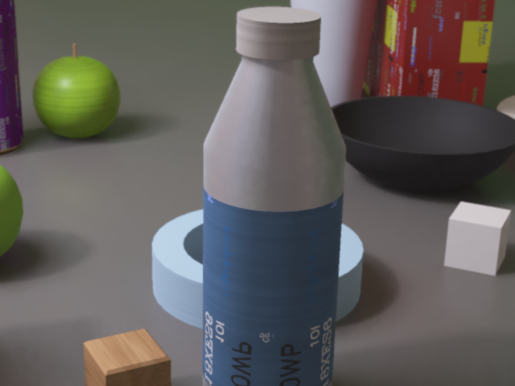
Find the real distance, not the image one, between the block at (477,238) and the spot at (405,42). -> 24.4 cm
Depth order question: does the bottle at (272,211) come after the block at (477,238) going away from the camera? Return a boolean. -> False
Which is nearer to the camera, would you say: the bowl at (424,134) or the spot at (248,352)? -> The spot at (248,352)
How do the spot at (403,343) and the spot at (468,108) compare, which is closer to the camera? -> The spot at (403,343)
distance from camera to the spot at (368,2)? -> 76.3 cm
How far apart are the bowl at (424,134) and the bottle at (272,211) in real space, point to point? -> 38.0 cm
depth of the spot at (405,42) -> 71.7 cm
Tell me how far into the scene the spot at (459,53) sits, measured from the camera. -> 72.3 cm
